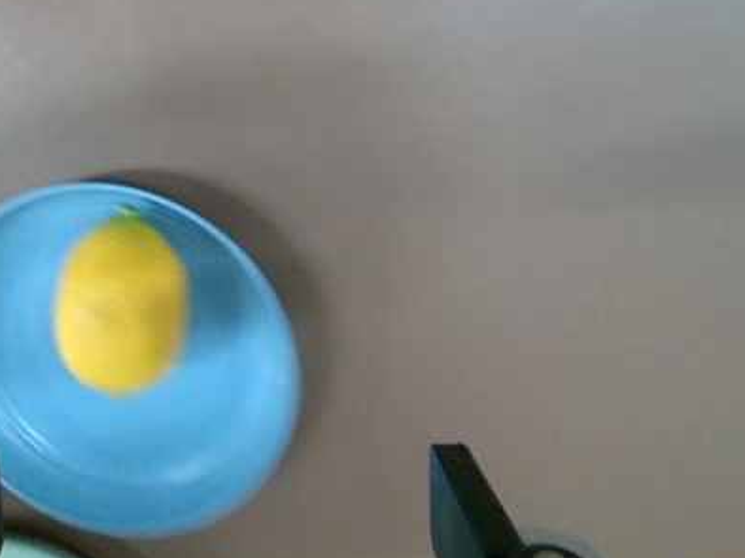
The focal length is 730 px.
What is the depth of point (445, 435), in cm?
39.2
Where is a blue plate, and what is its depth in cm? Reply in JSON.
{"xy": [161, 460], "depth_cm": 41.1}
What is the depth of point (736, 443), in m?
0.367
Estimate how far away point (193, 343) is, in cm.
39.3
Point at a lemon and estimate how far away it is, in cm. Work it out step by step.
Location: (123, 282)
Edges: (98, 388), (148, 221)
Apparent span = √((148 - 98)² + (388 - 221)²) = 174 px
Physical span ≈ 8.1 cm
Distance from the camera = focal length · physical span / apparent span = 730 · 8.1 / 174 = 34.0 cm
